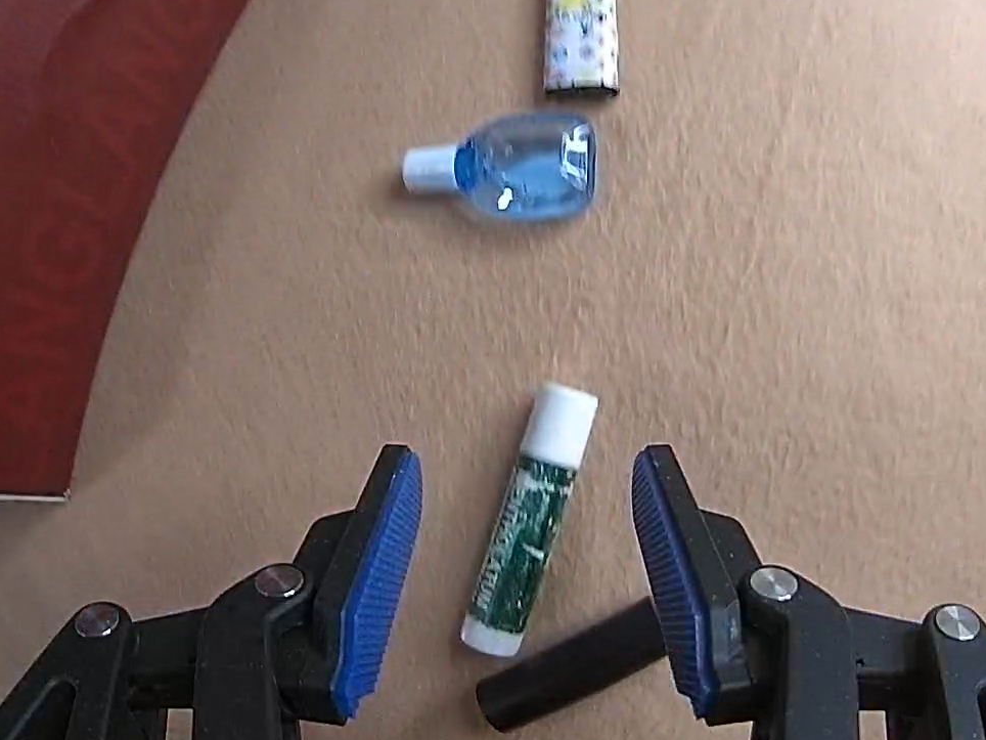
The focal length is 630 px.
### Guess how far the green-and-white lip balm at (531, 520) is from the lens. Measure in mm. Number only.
146

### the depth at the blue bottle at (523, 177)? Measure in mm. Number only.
176

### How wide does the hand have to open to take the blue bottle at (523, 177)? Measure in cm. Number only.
3.0

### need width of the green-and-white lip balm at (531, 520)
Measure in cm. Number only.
1.6

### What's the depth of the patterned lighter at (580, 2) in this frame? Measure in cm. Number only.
18.7

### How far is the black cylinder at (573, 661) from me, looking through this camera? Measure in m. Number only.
0.137

